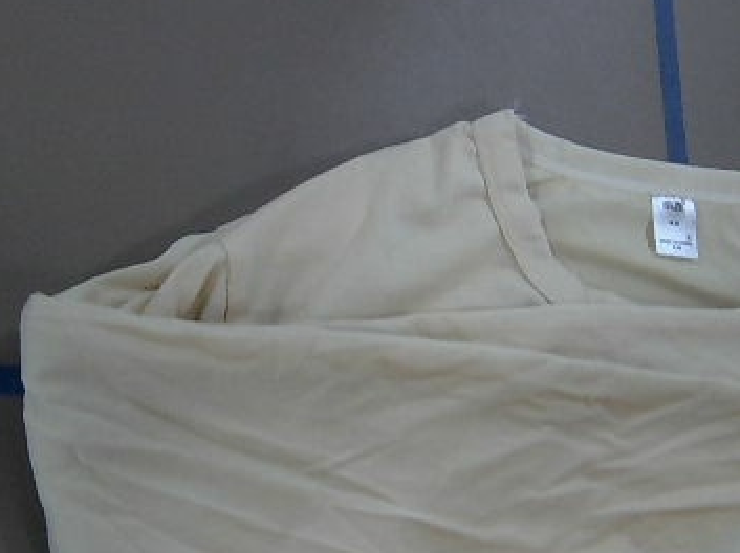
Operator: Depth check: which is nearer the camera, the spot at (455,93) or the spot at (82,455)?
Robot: the spot at (82,455)
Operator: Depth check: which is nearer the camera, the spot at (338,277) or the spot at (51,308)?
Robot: the spot at (51,308)
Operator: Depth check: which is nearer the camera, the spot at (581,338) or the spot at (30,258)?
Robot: the spot at (30,258)
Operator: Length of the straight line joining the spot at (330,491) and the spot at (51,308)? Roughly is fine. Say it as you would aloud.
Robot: twelve centimetres
